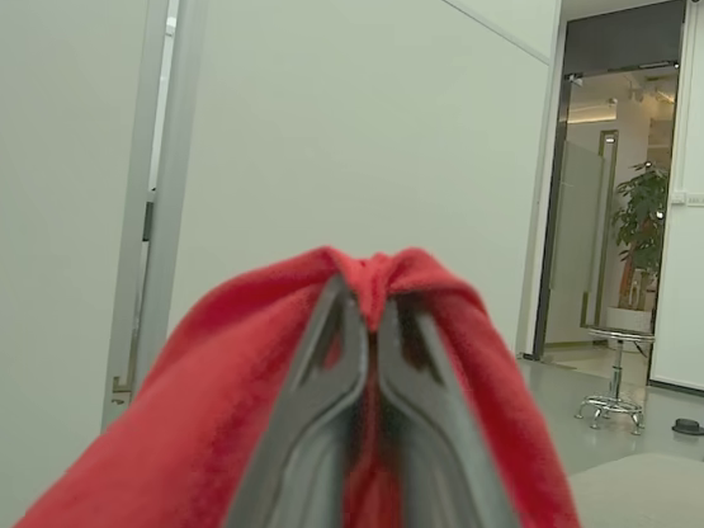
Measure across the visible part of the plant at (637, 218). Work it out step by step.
True size ~ 98.8 cm
Endpoints: (629, 306), (642, 164)
Size in the image = sqrt((642 - 629)**2 + (306 - 164)**2) = 143 px
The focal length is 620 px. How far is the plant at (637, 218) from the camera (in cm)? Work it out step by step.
Distance = focal length * true size / size in the image = 620 * 98.8 / 143 = 428.4 cm
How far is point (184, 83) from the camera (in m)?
0.869
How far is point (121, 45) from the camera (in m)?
0.799
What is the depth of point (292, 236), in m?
1.024
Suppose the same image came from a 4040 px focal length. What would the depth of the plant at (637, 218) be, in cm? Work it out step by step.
Distance = focal length * true size / size in the image = 4040 * 98.8 / 143 = 2791.3 cm
